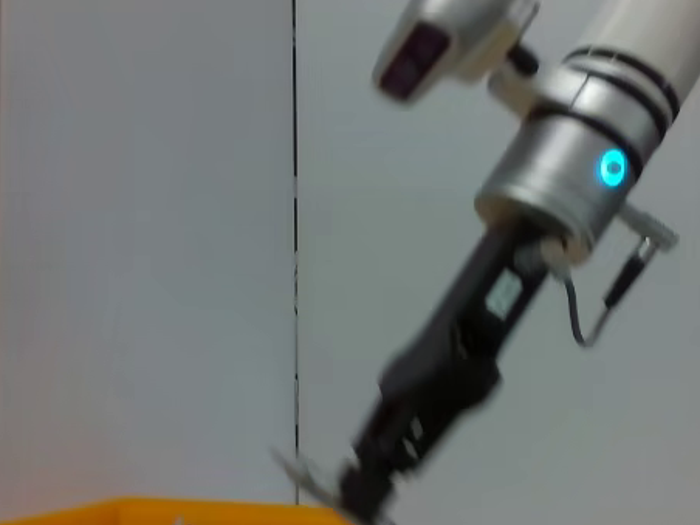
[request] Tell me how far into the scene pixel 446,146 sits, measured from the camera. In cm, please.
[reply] ~90.5 cm
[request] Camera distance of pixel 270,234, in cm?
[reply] ~90.7 cm
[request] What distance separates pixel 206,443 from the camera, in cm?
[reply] ~79.3 cm
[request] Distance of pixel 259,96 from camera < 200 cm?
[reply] Yes
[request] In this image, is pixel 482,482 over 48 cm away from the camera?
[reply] Yes
